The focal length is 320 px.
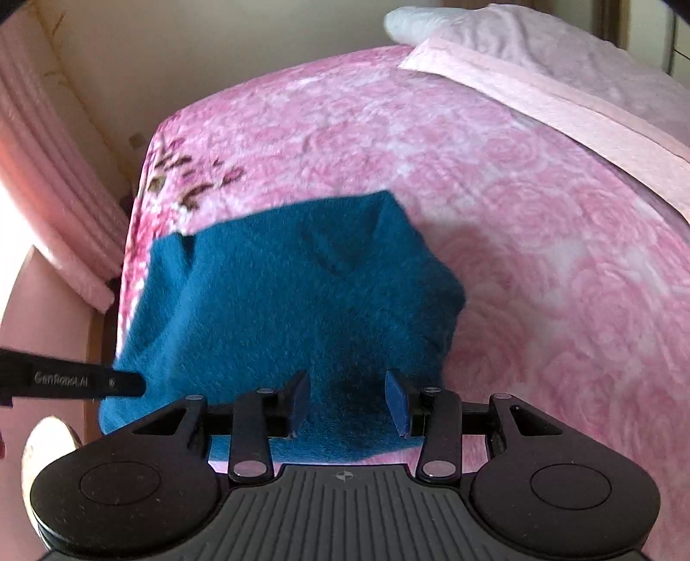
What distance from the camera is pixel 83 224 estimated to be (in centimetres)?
92.8

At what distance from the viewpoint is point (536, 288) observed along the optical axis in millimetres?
259

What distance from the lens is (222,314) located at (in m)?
0.229

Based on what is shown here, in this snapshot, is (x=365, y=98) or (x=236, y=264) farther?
(x=365, y=98)

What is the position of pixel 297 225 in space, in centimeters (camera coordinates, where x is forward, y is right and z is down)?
(26.7, -3.4, -6.8)

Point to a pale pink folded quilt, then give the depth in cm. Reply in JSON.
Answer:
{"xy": [561, 95], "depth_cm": 32.7}

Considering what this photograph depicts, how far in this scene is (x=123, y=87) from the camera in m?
1.054

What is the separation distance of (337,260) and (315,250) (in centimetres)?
2.0

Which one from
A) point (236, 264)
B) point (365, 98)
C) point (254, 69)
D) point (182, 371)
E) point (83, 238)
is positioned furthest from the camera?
point (254, 69)

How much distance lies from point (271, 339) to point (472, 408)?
150 millimetres

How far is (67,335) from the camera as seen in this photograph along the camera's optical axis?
866 mm

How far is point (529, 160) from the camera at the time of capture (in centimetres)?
36.1

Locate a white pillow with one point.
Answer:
(414, 21)

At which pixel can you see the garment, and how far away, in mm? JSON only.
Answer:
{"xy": [293, 311], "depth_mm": 219}

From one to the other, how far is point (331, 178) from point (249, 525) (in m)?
0.409

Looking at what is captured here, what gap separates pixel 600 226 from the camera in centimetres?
27.6

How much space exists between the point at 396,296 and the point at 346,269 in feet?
0.159

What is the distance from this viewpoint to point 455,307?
0.203 meters

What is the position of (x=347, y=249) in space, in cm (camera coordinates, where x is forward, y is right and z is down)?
(25.0, 0.8, -4.4)

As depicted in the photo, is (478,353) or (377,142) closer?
(478,353)
